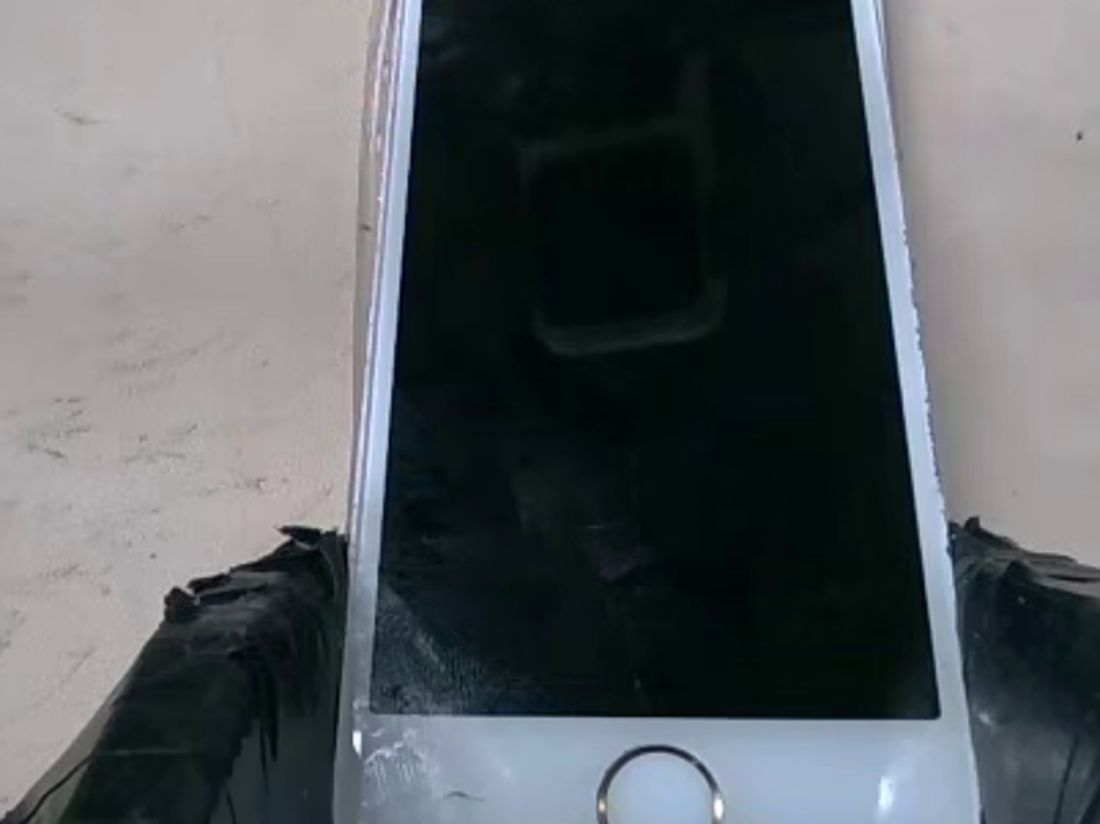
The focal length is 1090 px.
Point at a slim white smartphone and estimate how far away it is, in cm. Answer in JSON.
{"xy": [652, 650], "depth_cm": 9.6}
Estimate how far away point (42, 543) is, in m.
0.113
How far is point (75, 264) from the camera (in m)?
0.122
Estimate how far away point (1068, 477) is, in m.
0.117
